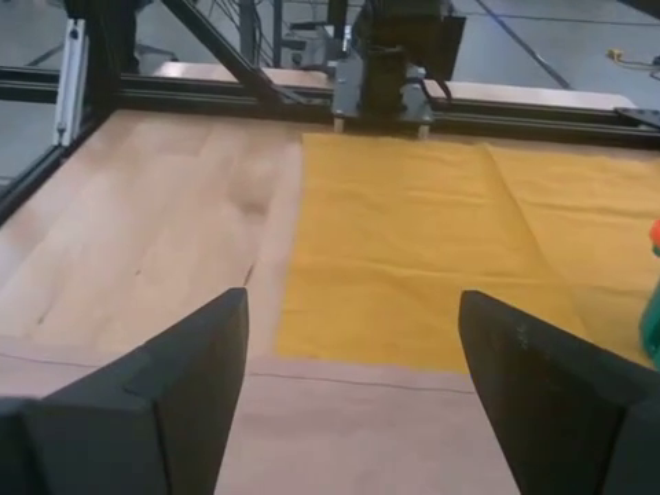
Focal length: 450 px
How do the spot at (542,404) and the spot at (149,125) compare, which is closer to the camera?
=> The spot at (542,404)
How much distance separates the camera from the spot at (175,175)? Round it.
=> 18 in
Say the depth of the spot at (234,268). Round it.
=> 14 in
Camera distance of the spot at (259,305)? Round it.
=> 13 in
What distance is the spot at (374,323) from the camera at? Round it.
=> 13 in
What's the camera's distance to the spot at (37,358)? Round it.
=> 11 in
